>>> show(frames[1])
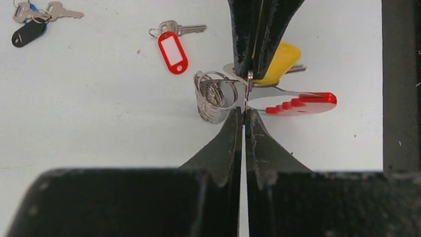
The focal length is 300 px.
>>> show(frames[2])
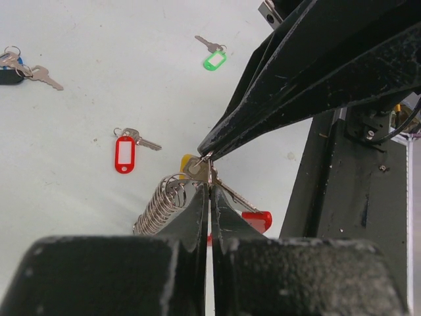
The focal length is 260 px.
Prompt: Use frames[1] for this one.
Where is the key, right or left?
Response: left

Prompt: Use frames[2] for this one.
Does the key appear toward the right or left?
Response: left

